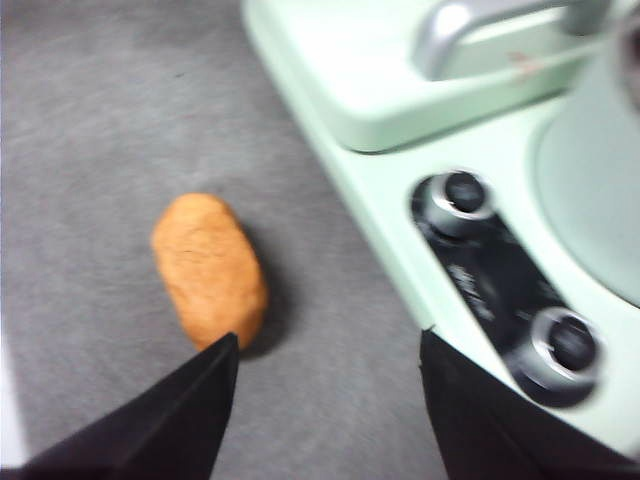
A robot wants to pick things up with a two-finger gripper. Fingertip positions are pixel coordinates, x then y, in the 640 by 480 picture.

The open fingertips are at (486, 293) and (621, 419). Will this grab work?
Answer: Yes

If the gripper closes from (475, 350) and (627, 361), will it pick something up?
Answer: Yes

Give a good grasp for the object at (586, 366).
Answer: [[520, 298], [587, 413]]

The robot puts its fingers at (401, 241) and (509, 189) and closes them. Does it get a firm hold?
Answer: No

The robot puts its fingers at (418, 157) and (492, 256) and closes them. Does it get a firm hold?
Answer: Yes

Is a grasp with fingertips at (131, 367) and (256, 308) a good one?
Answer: No

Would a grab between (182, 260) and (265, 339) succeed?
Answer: No

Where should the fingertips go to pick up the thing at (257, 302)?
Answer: [[153, 303], [270, 255]]

